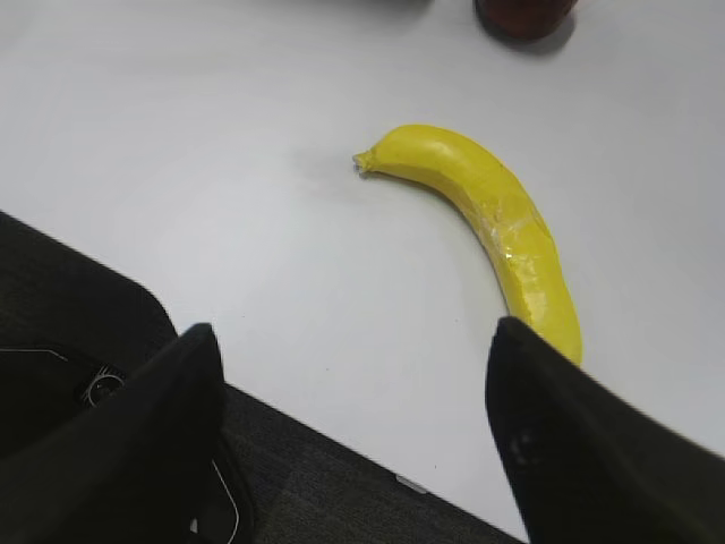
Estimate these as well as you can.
Compared with the jaws, the banana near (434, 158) is off to the right.
The banana lies ahead of the gripper tips, along the gripper axis, by 7.9 in.
